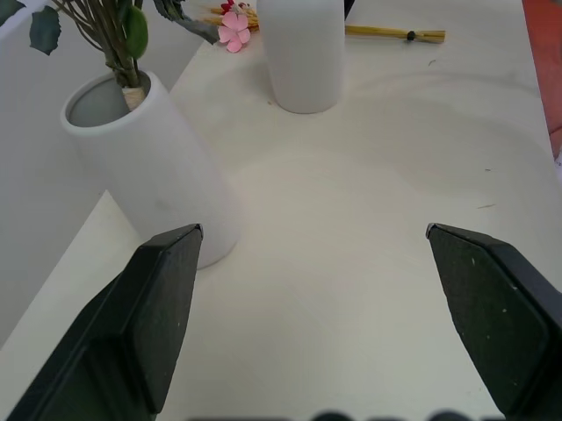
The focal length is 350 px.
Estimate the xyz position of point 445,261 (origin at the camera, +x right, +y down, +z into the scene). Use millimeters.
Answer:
(44, 13, 92)

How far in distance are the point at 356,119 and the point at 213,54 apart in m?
0.227

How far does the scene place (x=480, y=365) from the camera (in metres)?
0.078

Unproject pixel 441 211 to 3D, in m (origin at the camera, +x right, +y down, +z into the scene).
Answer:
(0.125, 0.000, 0.270)

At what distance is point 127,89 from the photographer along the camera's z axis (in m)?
0.195

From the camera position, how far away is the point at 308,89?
0.335 metres

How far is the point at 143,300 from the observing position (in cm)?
6.3

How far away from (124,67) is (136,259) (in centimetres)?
15.4

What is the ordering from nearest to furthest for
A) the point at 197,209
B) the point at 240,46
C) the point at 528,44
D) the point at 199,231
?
the point at 199,231
the point at 197,209
the point at 528,44
the point at 240,46

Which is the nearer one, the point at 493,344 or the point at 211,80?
the point at 493,344

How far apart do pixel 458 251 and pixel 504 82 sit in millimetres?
340

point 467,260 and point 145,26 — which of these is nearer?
point 467,260

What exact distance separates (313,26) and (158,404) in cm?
29.6

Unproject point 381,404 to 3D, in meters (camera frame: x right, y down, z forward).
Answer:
(0.060, 0.115, 0.204)

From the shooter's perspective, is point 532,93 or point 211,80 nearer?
point 532,93

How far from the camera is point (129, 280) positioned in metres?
0.067

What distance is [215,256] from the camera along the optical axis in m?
0.275

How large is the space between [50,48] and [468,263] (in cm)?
22.1

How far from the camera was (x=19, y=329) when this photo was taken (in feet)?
0.917

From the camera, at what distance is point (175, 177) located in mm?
211

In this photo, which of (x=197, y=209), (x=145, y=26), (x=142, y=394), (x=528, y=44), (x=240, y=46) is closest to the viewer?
(x=142, y=394)

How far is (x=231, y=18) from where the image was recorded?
445 mm

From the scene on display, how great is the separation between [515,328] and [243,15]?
1.570 ft
